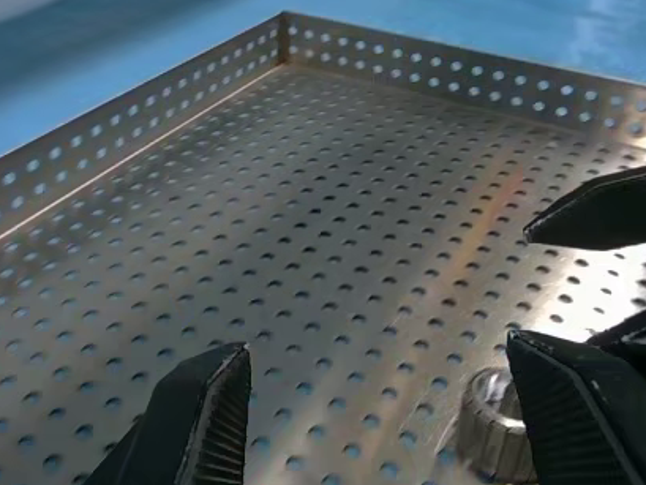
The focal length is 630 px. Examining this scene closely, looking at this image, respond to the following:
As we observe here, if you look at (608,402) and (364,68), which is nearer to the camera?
(608,402)

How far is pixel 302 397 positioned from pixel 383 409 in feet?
0.103

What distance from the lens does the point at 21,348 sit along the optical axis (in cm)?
26.5

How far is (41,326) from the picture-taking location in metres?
0.277

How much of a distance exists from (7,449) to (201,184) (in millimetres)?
183

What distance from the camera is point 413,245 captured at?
313 mm

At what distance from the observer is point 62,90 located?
1.441ft

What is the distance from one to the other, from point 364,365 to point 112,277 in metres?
0.133

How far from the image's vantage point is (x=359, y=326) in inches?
10.45

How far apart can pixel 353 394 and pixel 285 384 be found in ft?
0.090

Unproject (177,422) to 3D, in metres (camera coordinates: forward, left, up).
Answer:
(0.075, 0.018, -0.022)

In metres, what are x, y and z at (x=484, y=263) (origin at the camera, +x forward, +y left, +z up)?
(0.300, -0.078, -0.010)

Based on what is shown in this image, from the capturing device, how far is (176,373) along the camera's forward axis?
8.7 cm

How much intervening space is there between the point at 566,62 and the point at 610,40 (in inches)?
2.31

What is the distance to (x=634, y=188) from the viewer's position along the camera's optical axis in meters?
0.200

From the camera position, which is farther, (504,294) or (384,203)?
(384,203)

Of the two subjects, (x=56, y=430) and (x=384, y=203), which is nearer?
(x=56, y=430)

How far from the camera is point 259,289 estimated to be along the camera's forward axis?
28.9 centimetres

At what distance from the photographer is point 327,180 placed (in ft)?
1.182

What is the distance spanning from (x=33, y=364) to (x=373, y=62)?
1.042 ft

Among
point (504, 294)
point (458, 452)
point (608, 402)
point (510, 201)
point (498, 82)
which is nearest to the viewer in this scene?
point (608, 402)

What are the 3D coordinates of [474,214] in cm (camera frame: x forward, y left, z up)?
(33.1, -8.0, 1.5)

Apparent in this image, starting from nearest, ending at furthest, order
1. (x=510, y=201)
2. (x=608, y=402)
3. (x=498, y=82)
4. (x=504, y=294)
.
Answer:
(x=608, y=402) < (x=504, y=294) < (x=510, y=201) < (x=498, y=82)
